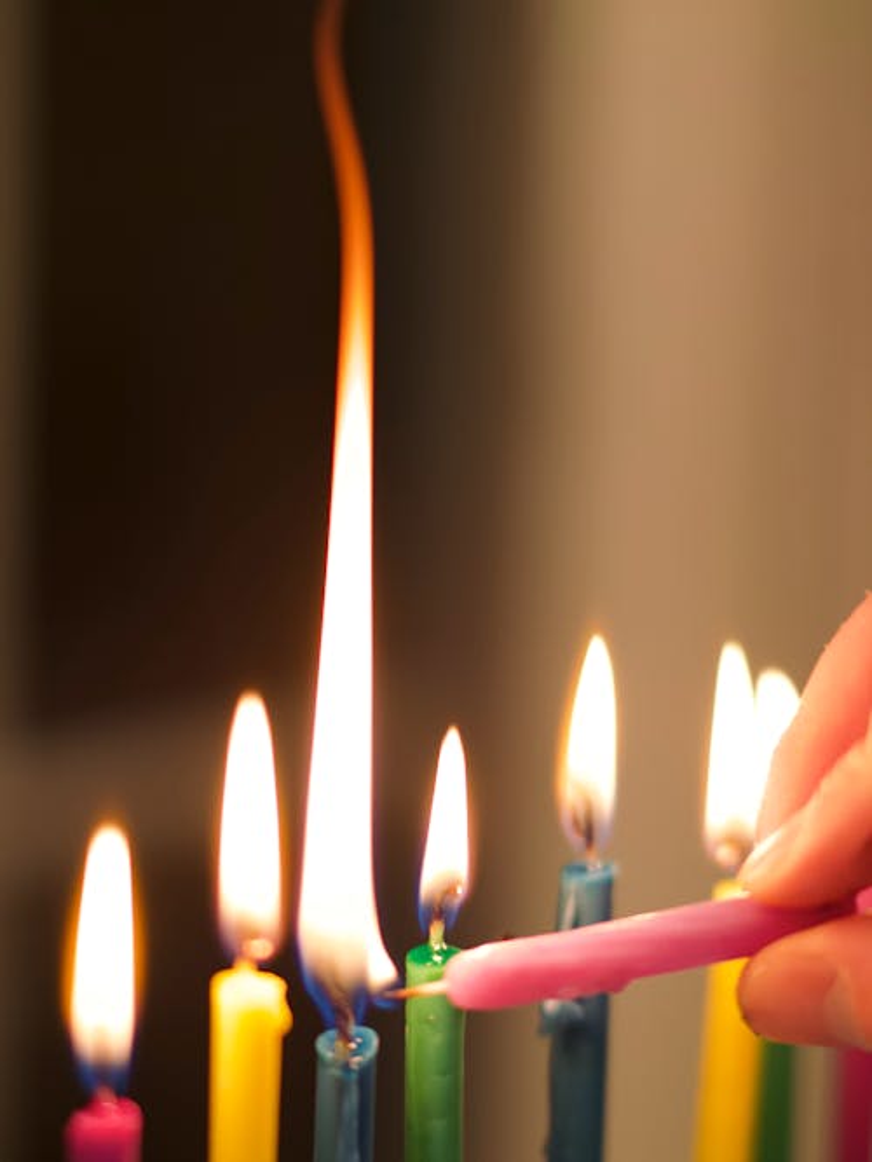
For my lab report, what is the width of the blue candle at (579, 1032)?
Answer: 0.010 m
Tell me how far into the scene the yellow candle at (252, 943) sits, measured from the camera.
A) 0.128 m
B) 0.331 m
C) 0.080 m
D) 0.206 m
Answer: B) 0.331 m
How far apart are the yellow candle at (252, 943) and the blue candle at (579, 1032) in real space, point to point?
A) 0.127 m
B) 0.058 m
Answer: B) 0.058 m
